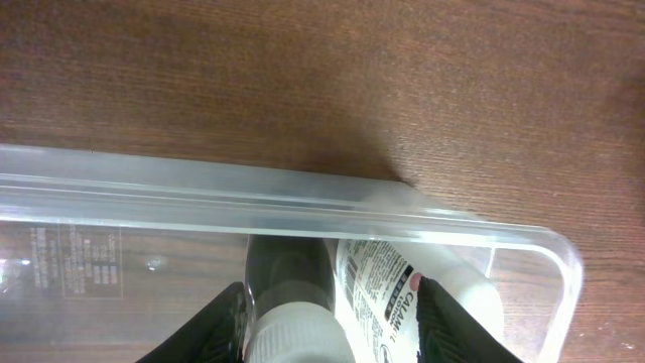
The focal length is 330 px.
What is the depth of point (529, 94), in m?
0.197
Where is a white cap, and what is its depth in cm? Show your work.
Pixel: (298, 333)
Edge pixels: (253, 332), (344, 332)
Size in the image = 344 - 253 = 91 px
Real size ≈ 2.4 cm
Depth = focal length · real size / size in the image = 330 · 2.4 / 91 = 8.7 cm
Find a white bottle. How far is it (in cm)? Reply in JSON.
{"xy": [381, 267], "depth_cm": 13.5}
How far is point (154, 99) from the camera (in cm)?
16.3
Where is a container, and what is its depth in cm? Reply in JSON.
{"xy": [115, 202], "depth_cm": 8.0}
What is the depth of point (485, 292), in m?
0.102
